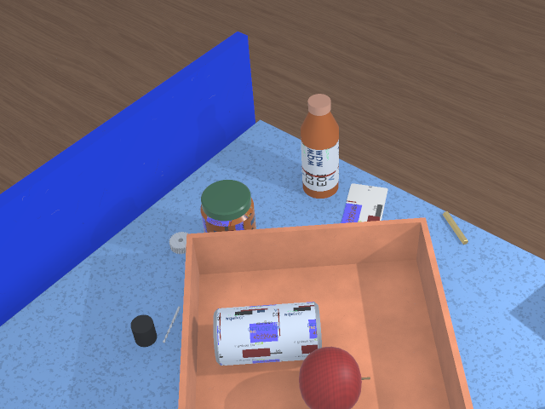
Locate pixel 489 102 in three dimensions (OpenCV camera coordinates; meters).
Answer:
(0.661, -0.310, 2.336)

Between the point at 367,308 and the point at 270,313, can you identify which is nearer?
the point at 270,313

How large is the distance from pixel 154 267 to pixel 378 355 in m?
0.322

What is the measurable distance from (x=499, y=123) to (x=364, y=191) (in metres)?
1.297

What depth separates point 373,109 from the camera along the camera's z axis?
234.3 centimetres

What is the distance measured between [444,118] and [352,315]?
1.463 metres

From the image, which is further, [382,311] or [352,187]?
[352,187]

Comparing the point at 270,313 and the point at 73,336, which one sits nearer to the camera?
the point at 270,313

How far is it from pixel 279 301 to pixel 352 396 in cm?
19.1

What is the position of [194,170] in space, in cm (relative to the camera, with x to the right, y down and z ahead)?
(-12.0, -5.2, 119.3)

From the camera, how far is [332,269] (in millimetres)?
1004

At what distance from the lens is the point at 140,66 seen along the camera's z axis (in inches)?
101.14

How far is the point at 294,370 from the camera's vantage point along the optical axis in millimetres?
901

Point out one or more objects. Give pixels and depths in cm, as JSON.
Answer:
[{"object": "cap", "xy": [143, 331], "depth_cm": 92.1}, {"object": "card", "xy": [364, 204], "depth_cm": 108.7}, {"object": "gear", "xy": [178, 242], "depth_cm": 104.2}]

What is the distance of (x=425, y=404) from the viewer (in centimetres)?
86.0

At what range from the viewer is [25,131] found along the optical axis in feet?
7.738

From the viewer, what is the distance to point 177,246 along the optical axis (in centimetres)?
103.7

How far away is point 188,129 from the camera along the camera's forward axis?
1135 millimetres
